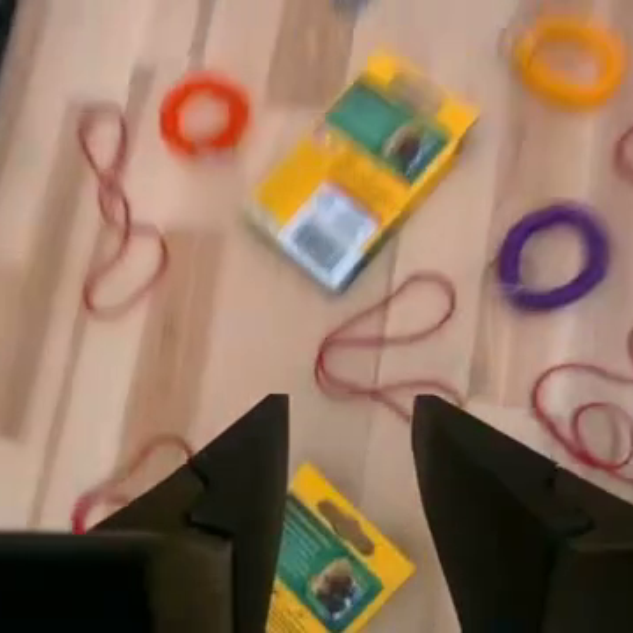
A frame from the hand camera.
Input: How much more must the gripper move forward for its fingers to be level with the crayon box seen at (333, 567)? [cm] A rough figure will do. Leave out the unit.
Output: 11
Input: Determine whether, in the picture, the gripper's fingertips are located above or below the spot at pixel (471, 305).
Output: below
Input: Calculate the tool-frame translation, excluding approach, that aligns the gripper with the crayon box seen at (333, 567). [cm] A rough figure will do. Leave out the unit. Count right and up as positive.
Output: 1, -15
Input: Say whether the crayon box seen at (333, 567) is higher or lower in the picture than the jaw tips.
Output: lower
